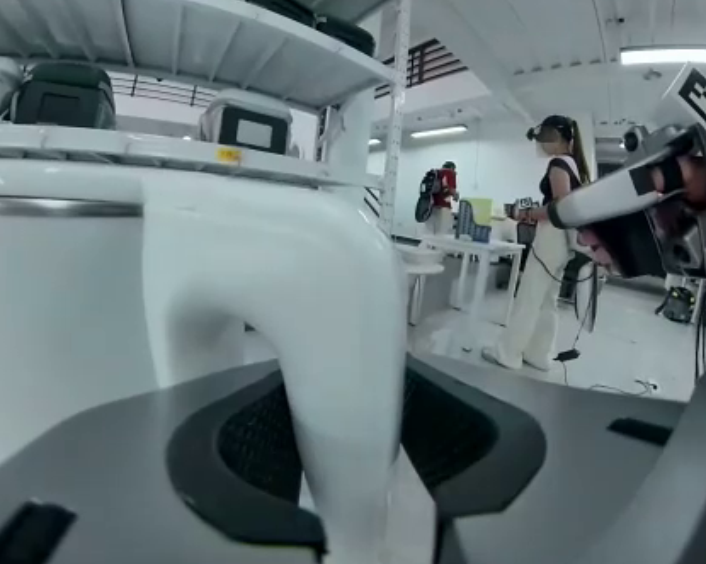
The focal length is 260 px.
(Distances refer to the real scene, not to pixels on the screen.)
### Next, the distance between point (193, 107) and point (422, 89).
5.10 m.

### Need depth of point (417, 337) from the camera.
2.33 m.

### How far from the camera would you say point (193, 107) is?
4.41 m.

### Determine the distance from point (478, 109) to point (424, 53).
1.43 m.

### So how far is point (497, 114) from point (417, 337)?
4.13 m.

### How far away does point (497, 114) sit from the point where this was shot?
3.56 m.

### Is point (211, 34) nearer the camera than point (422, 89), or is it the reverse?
Point (211, 34).

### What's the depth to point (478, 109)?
3.50 m.

